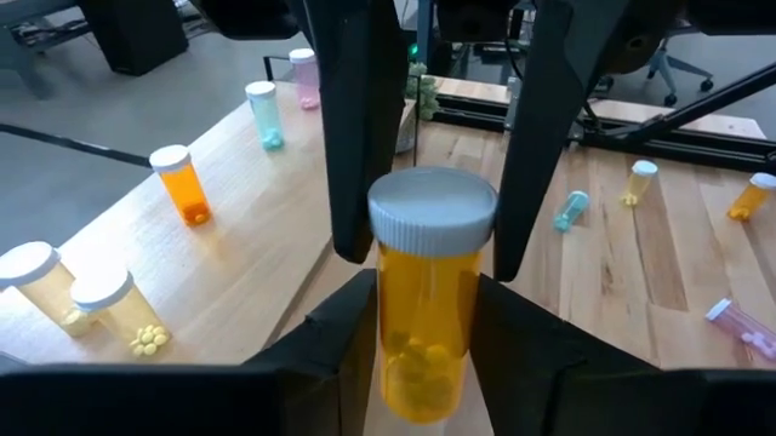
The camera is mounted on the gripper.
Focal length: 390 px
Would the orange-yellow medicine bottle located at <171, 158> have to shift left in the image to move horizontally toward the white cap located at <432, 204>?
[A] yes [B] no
[B] no

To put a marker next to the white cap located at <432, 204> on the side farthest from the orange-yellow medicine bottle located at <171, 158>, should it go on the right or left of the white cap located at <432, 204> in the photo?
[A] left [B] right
[B] right

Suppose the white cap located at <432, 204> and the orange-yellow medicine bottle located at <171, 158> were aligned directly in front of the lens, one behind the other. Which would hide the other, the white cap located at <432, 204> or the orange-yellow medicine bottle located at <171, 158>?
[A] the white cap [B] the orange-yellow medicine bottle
[A] the white cap

